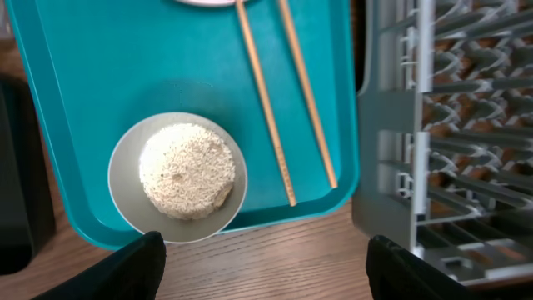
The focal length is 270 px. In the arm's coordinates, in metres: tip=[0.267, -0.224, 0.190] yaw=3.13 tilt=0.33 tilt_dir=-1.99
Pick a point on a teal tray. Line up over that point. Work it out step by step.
Teal tray: at (101, 67)
Going straight down, the gripper lands at: (243, 162)
Gap right in the picture ≈ -0.133 m
Gap up in the picture ≈ 0.086 m
Picture right, in the arm's axes = (cos(yaw), sin(yaw)) = (cos(3.13), sin(3.13)) = (-1.000, 0.012)
Picture up, in the arm's axes = (-sin(yaw), cos(yaw)) = (-0.012, -1.000)
Move = gap right * picture right + gap up * picture up = -0.133 * (-1.000, 0.012) + 0.086 * (-0.012, -1.000) = (0.132, -0.088) m
Target = tip + move = (0.267, -0.224) + (0.132, -0.088) = (0.399, -0.312) m
Distance to move = sqrt(0.132^2 + (-0.088)^2) = 0.159 m
Already lined up (within 0.02 m)? 0.159 >= 0.02, so no
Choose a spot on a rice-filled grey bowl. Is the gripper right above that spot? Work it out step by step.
Rice-filled grey bowl: at (176, 177)
Going straight down, the gripper lands at: (243, 162)
Gap right in the picture ≈ -0.064 m
Gap up in the picture ≈ -0.019 m
Picture right, in the arm's axes = (cos(yaw), sin(yaw)) = (cos(3.13), sin(3.13)) = (-1.000, 0.012)
Picture up, in the arm's axes = (-sin(yaw), cos(yaw)) = (-0.012, -1.000)
Move = gap right * picture right + gap up * picture up = -0.064 * (-1.000, 0.012) + (-0.019) * (-0.012, -1.000) = (0.064, 0.018) m
Target = tip + move = (0.267, -0.224) + (0.064, 0.018) = (0.331, -0.206) m
Distance to move = sqrt(0.064^2 + 0.018^2) = 0.066 m
Lined up (within 0.02 m)? 0.066 >= 0.02, so no
